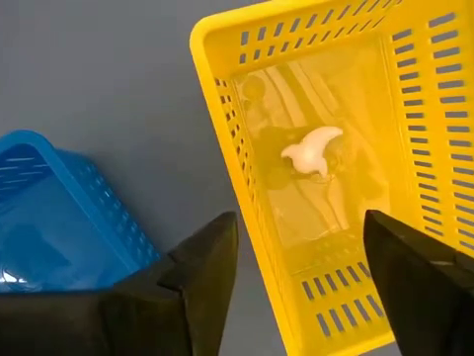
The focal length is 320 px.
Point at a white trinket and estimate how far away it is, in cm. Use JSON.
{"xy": [313, 151], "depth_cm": 16.8}
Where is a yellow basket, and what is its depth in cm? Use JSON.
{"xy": [351, 139], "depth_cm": 18.3}
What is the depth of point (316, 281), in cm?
19.0
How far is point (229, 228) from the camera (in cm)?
9.0
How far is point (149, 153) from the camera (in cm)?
16.7
